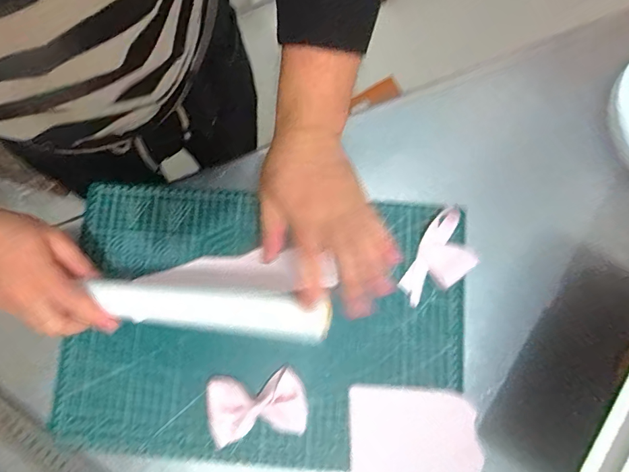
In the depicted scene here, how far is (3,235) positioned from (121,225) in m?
0.14

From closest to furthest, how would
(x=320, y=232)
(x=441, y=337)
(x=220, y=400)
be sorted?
(x=320, y=232) → (x=220, y=400) → (x=441, y=337)

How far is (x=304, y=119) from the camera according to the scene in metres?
0.34

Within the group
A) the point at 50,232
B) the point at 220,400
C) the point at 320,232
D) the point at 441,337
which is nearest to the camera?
the point at 320,232

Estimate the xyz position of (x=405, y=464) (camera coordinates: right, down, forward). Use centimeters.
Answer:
(10.0, 25.5, 47.1)

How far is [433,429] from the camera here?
46.9cm

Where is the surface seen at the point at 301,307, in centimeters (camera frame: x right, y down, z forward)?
(-1.1, 5.6, 32.5)

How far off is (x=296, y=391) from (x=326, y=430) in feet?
0.18

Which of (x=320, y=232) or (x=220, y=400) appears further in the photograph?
(x=220, y=400)

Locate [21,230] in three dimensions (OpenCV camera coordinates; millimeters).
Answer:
(-261, -5, 346)

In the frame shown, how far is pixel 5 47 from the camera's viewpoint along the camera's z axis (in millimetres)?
209

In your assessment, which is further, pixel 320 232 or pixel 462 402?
pixel 462 402

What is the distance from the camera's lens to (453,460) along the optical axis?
1.503 ft

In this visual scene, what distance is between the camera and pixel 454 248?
48.2 cm

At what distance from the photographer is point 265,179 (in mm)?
350

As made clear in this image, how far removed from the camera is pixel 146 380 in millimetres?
442

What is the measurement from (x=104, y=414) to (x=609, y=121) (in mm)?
673

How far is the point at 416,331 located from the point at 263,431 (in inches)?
7.94

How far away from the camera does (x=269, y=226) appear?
1.168ft

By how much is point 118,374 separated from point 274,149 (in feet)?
1.01

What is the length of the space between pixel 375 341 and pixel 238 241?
0.632 ft

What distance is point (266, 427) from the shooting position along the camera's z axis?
1.473ft

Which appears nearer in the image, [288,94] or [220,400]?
[288,94]
